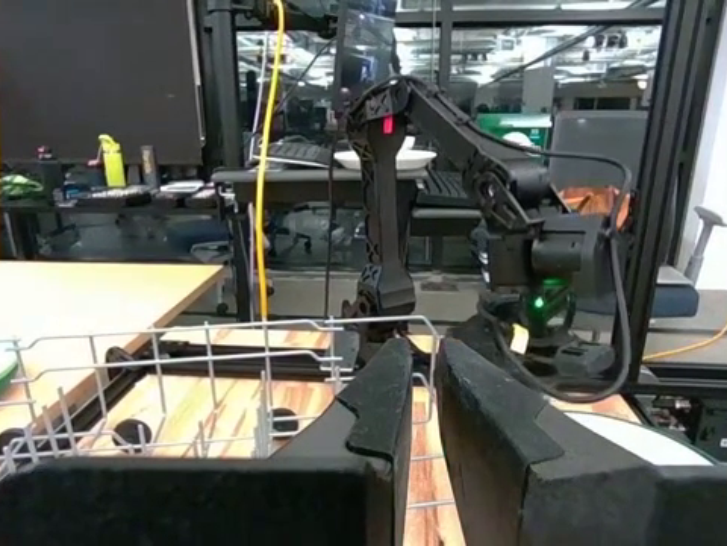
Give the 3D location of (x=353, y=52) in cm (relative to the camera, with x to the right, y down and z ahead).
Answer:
(-2.2, -48.7, 108.7)

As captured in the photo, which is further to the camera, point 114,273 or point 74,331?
point 114,273

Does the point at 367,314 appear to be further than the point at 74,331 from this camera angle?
No

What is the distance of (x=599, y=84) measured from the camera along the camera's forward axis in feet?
11.525

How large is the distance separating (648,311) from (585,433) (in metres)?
0.699

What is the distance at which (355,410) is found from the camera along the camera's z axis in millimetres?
71

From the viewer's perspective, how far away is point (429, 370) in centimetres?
75.7

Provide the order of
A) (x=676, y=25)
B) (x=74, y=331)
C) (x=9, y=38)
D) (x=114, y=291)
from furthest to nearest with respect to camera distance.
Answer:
(x=9, y=38) > (x=114, y=291) > (x=74, y=331) > (x=676, y=25)

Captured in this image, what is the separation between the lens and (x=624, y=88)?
11.576 ft

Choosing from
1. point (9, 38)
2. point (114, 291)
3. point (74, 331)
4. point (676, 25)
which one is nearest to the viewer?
point (676, 25)

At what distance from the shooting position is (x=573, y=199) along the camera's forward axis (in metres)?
2.079

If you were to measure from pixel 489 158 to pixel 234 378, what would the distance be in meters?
0.515

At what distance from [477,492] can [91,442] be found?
65.9cm

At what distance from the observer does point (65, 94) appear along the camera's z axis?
10.284 ft

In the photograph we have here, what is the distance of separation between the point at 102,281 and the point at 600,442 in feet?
4.529

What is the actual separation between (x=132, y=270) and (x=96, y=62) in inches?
97.90

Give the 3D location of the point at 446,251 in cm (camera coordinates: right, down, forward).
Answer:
(57.3, -15.1, 341.2)

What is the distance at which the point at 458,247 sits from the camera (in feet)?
11.086

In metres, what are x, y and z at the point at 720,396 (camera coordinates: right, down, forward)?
(0.507, 0.176, 0.685)

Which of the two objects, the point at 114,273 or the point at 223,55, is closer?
the point at 223,55

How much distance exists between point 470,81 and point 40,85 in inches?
111.93

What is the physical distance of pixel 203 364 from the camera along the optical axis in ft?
2.624

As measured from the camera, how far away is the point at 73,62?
3.111 m
